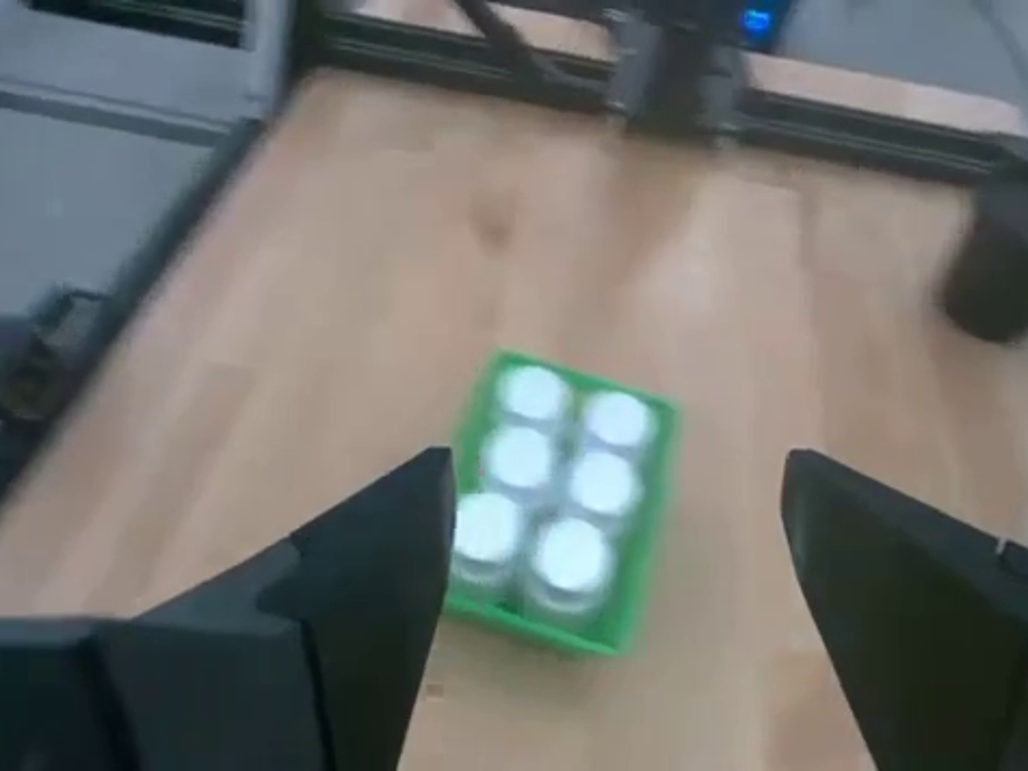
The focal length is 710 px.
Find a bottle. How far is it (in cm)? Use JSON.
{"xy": [570, 579], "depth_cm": 32.0}
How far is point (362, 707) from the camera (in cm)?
7.2
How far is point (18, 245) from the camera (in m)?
1.62
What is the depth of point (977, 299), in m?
0.53
